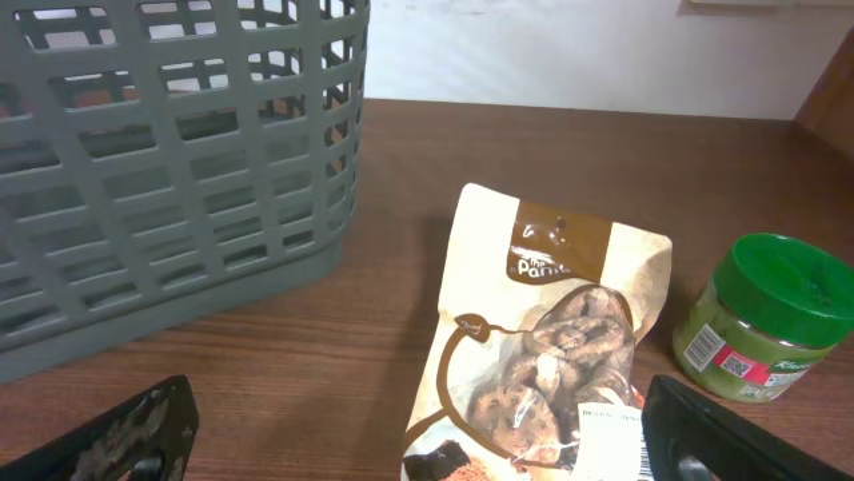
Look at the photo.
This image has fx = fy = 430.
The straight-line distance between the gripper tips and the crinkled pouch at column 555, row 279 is 22 cm.
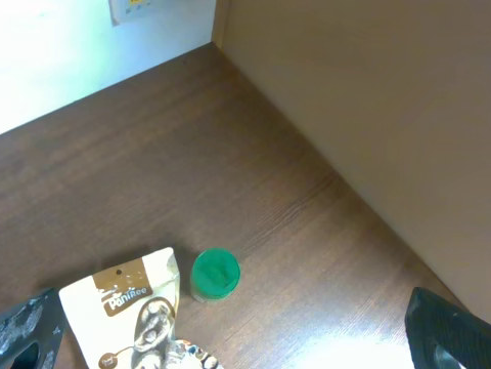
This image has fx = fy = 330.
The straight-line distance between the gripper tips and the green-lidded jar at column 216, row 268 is 37 cm.
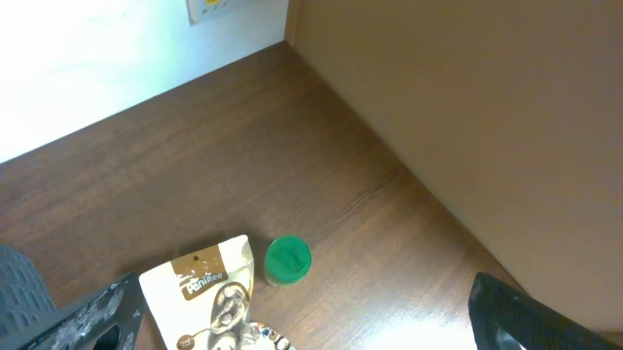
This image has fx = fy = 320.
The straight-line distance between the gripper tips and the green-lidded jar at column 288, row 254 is 37 cm.
